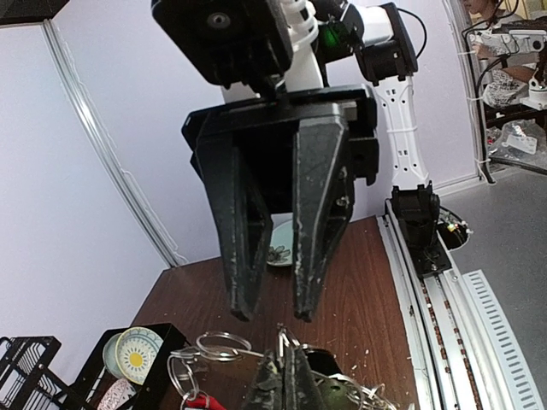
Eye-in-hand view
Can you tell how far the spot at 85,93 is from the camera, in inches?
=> It's roughly 27 in from the lens.
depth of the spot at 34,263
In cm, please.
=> 50 cm or so.
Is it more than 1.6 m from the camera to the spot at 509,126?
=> No.
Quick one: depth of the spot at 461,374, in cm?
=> Its depth is about 30 cm.
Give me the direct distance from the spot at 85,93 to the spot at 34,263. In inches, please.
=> About 21 in, straight-line.
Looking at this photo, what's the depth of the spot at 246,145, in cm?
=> Its depth is about 13 cm.
